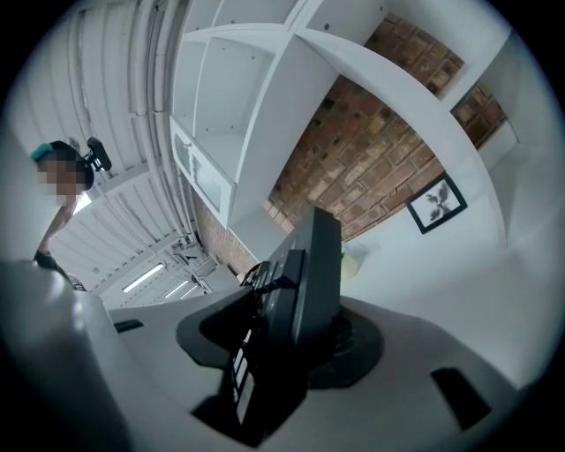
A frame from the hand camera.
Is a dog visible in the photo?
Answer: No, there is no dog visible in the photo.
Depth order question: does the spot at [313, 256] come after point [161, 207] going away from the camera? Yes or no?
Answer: no
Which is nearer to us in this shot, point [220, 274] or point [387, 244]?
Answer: point [387, 244]
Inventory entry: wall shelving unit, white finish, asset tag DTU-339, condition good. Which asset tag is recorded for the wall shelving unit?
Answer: The recorded asset tag is DTU-339.
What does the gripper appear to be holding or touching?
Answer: A black object
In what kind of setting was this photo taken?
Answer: It was taken in an indoor room with white shelving and exposed brick.
